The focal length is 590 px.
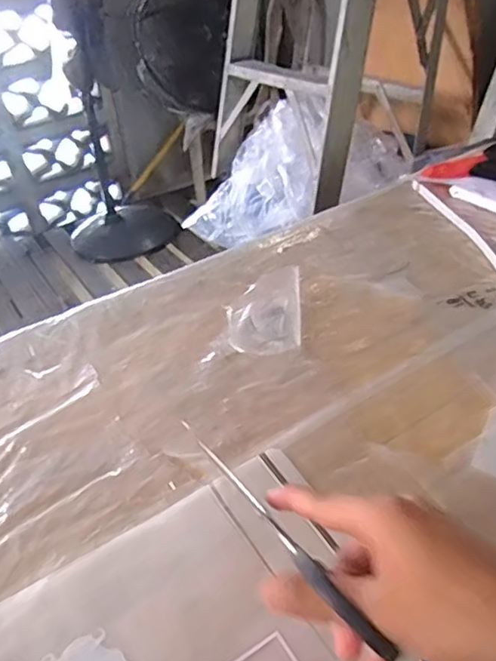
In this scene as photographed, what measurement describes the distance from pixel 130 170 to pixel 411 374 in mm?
2115

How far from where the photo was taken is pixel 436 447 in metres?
0.441

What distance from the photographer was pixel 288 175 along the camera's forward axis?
1372mm

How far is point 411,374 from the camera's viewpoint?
0.501 metres

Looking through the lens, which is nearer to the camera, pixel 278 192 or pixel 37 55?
pixel 278 192

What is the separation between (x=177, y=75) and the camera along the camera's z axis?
217.3cm

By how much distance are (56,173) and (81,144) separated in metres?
0.156

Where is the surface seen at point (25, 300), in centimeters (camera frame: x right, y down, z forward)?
(-76.9, -10.2, 207.8)

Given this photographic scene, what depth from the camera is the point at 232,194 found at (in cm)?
151.8

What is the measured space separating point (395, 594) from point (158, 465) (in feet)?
0.742

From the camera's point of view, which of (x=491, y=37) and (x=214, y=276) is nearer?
(x=214, y=276)

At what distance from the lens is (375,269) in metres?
0.635

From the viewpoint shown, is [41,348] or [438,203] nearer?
[41,348]

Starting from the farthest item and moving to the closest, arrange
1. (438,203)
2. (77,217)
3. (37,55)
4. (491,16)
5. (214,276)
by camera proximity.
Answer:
(77,217), (37,55), (491,16), (438,203), (214,276)

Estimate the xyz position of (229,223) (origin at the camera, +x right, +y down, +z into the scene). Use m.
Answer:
(-0.047, -0.267, 1.502)

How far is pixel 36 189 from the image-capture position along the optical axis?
2.465 m

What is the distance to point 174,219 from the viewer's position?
242.4cm

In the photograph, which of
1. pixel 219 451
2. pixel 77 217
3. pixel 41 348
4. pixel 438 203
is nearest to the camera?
pixel 219 451

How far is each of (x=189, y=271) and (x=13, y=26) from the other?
2.014m

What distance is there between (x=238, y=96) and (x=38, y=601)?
148.6 cm

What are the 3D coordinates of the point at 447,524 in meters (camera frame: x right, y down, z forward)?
(0.095, 0.092, 0.278)

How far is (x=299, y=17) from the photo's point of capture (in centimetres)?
167.4

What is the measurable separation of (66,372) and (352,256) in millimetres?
325
